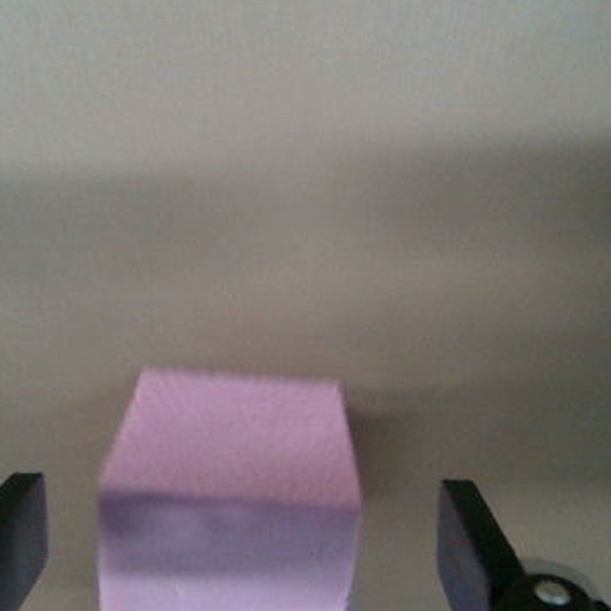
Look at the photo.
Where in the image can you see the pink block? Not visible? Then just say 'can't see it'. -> column 231, row 501
